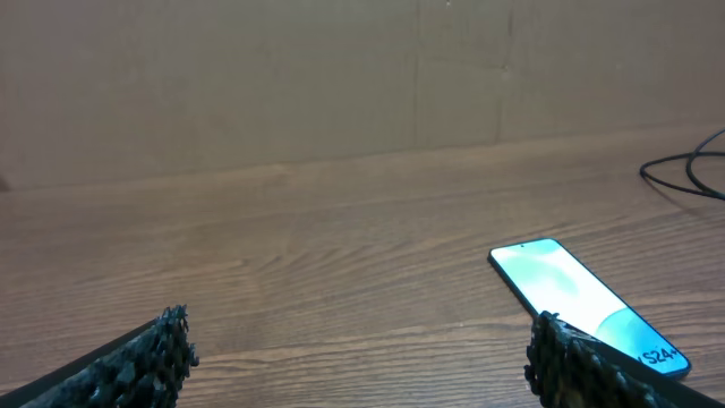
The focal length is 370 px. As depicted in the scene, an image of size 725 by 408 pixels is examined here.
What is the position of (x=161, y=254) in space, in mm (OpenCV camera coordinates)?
(-229, 56, 415)

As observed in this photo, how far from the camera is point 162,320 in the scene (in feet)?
0.283

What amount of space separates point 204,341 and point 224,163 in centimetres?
35.9

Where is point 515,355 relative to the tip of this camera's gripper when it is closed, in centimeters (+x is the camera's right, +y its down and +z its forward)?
(11.5, 7.9, 17.9)

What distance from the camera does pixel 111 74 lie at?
51.8cm

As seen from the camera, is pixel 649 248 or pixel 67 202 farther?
pixel 67 202

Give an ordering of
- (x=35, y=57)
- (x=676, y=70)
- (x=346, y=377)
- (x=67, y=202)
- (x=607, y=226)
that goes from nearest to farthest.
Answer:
1. (x=346, y=377)
2. (x=607, y=226)
3. (x=35, y=57)
4. (x=67, y=202)
5. (x=676, y=70)

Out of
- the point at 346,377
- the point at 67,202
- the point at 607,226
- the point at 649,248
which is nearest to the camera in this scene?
the point at 346,377

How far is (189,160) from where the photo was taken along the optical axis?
0.590 meters

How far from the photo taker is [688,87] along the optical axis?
24.78 inches

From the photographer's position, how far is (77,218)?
19.63 inches

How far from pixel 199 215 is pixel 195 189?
0.281 ft

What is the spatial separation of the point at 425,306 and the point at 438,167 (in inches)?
11.32

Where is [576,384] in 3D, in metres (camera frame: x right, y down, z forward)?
(0.046, 0.039, 0.079)

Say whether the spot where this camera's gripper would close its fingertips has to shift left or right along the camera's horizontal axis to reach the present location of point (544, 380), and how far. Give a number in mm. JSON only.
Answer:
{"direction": "right", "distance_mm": 47}

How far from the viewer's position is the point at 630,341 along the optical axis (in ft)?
0.880

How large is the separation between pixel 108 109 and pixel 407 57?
1.482 ft

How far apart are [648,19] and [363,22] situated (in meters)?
0.448

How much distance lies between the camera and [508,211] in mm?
446

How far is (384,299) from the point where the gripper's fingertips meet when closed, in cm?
24.4

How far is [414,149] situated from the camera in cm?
62.6

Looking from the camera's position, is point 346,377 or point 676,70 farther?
point 676,70

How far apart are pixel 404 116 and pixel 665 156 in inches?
15.63

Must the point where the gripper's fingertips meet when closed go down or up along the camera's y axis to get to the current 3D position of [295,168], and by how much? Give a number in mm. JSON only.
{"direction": "up", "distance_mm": 93}

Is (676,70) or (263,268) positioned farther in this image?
(676,70)

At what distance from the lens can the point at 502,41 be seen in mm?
558

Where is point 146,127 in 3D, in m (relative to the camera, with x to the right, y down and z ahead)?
(-0.331, -0.119, 0.559)
